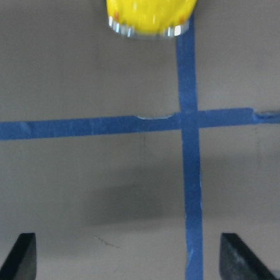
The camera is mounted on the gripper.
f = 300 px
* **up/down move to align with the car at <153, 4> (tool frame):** 11.7 cm up
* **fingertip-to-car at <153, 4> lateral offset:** 1.0 cm right
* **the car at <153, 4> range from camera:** 13.5 cm
